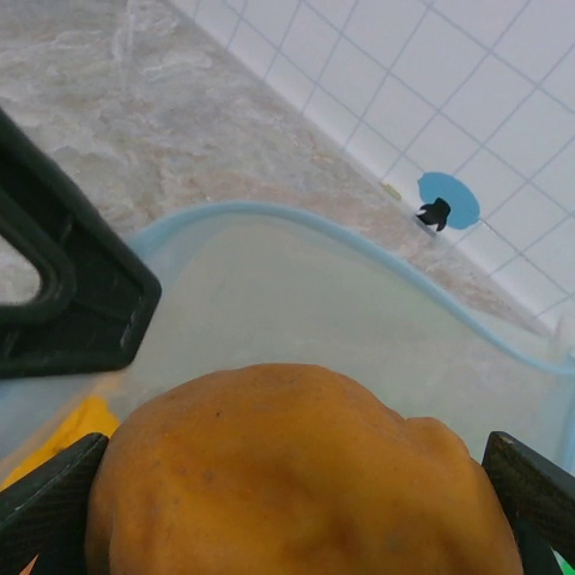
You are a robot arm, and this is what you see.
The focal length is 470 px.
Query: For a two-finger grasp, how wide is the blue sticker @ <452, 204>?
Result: Around 68 millimeters
